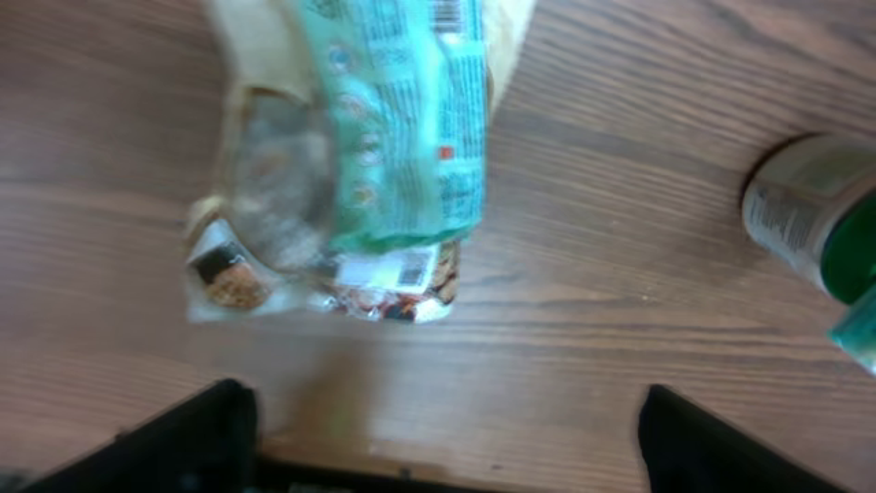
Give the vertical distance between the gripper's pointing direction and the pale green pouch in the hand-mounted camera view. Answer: Relative to where the jaws point in the wrist view, the pale green pouch is 6.6 centimetres up.
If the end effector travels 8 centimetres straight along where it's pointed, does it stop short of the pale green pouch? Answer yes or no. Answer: yes
